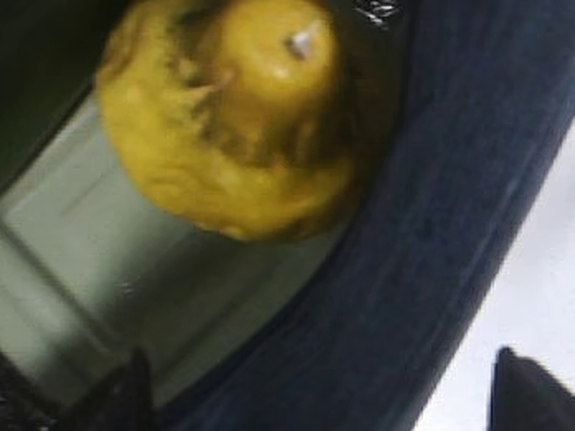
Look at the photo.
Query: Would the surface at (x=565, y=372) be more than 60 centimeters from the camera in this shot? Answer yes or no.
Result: No
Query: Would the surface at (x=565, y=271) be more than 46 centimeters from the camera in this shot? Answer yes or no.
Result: No
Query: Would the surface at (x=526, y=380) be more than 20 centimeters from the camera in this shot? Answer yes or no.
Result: No
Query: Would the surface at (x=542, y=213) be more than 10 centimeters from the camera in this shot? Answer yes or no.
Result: Yes
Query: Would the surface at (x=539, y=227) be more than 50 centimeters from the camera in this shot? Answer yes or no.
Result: No
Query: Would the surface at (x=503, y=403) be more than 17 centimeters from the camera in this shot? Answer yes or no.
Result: No
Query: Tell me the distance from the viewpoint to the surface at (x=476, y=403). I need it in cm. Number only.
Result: 31.1
